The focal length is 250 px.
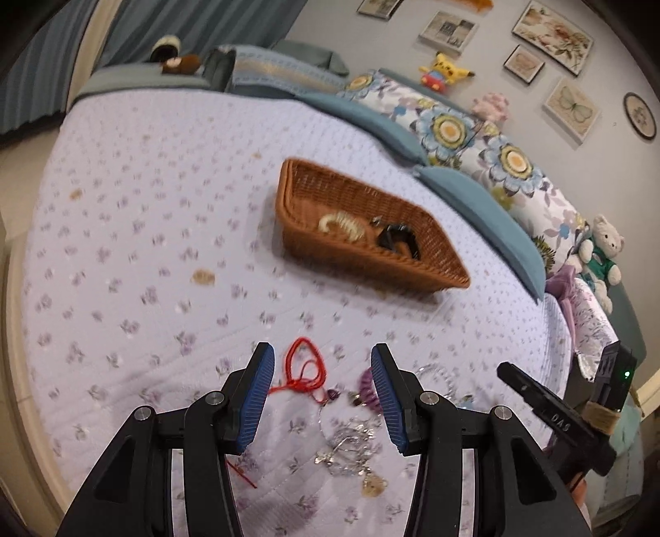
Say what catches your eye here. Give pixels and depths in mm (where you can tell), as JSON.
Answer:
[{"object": "bedspread", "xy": [144, 248], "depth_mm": 198}, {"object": "cream beaded bracelet", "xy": [342, 225]}]

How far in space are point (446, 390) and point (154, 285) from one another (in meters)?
0.318

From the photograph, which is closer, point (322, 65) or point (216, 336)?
point (216, 336)

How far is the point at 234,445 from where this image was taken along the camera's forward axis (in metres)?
0.060

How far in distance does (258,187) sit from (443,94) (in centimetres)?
132.3

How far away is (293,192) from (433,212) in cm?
46.8

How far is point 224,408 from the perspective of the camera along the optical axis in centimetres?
7.0

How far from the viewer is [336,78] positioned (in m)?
1.095

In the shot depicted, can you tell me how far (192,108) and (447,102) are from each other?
3.745 feet

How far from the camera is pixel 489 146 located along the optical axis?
808 mm

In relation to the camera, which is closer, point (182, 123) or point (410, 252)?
point (410, 252)

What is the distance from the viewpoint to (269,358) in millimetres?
112

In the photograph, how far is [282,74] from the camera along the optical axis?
85.7 cm

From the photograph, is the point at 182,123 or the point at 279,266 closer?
the point at 279,266

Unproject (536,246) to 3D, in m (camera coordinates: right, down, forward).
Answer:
(0.843, -0.144, 0.749)

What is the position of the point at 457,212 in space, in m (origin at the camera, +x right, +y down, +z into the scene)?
(0.456, -0.242, 0.768)

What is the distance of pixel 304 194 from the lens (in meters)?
0.379

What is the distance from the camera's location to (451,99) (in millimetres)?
1008
